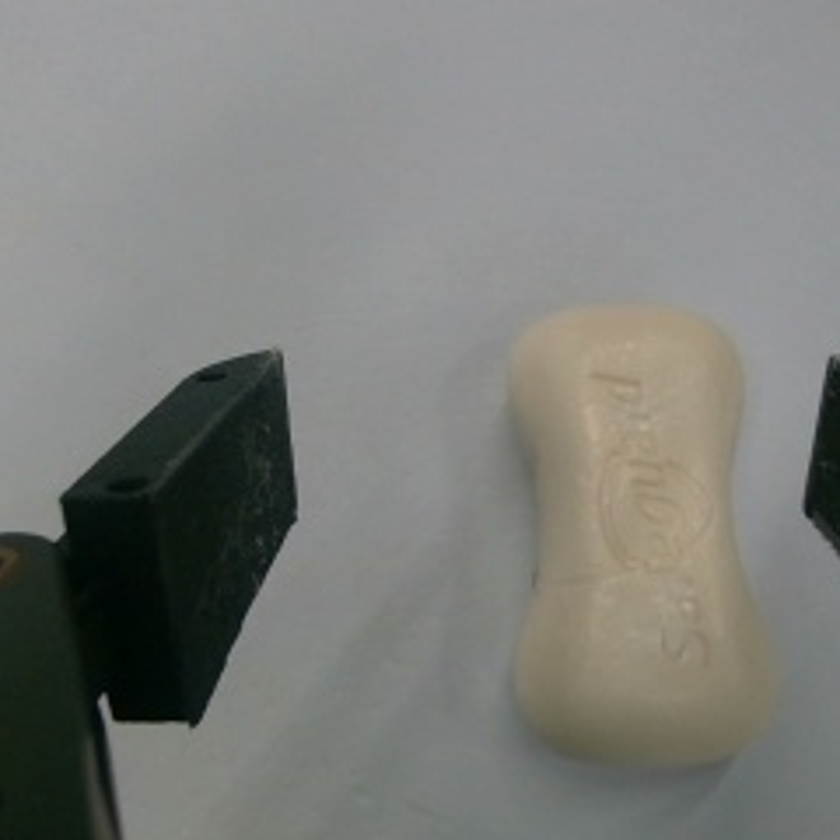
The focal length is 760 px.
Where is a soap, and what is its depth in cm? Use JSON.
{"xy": [645, 670], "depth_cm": 13.7}
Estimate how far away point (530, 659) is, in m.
0.147
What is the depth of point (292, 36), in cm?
20.6
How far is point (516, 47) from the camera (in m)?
0.208
